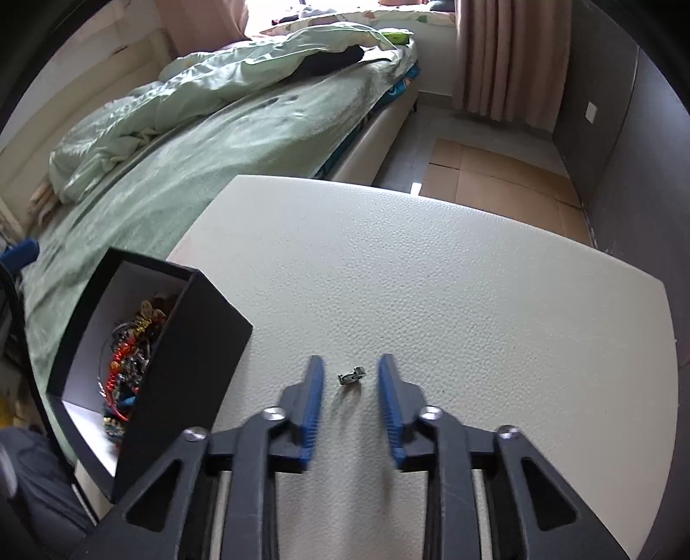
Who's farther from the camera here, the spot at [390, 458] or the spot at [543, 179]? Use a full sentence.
Out of the spot at [390, 458] and the spot at [543, 179], the one further from the camera is the spot at [543, 179].
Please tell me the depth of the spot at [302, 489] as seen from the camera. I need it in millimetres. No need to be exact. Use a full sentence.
Relative to the camera, the spot at [302, 489] sits at a depth of 99 mm.
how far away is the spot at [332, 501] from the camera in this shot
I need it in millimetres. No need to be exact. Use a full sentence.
From the lens, the spot at [332, 501] is about 95 mm away.
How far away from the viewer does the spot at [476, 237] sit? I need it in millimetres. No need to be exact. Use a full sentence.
The spot at [476, 237] appears at a camera distance of 158 mm.
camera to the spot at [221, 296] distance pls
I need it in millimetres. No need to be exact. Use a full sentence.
Along the camera's viewing axis, the spot at [221, 296] is 113 mm out.
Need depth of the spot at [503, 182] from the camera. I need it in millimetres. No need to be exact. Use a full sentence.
Measured from the camera, the spot at [503, 182] is 820 mm away.
